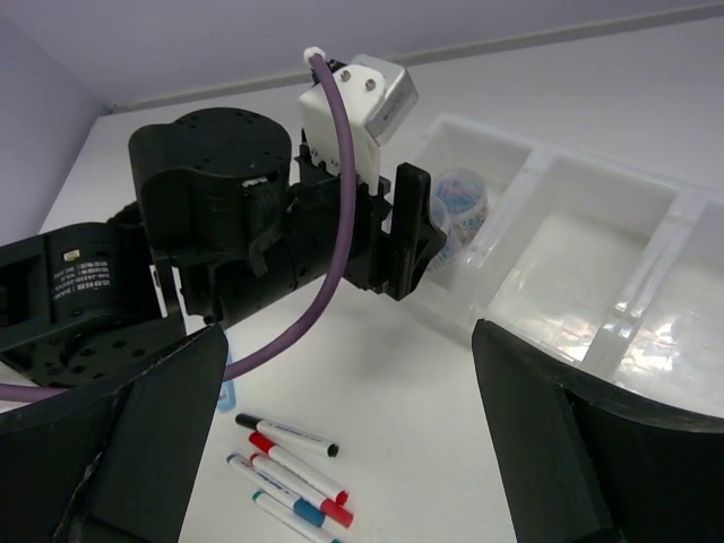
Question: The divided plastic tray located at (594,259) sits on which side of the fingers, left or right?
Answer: right

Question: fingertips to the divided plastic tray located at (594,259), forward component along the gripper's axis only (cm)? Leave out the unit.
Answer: 19.9

